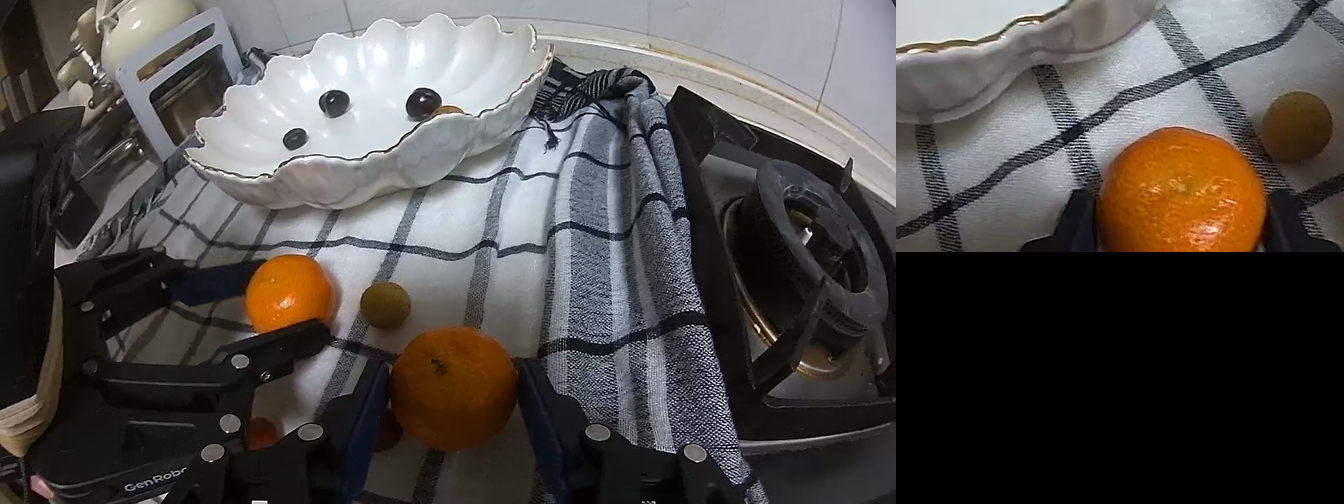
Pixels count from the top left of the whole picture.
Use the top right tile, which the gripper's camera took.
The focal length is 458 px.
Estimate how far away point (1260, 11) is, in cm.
18.8
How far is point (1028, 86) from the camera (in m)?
0.166
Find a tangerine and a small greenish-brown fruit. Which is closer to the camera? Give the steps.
Tangerine: pixel (1182, 210), depth ≈ 10.2 cm
Small greenish-brown fruit: pixel (1296, 126), depth ≈ 13.7 cm
Depths: 10.2 < 13.7
Closer: tangerine
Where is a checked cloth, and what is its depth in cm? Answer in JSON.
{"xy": [1200, 56], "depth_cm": 17.4}
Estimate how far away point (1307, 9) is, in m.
0.176
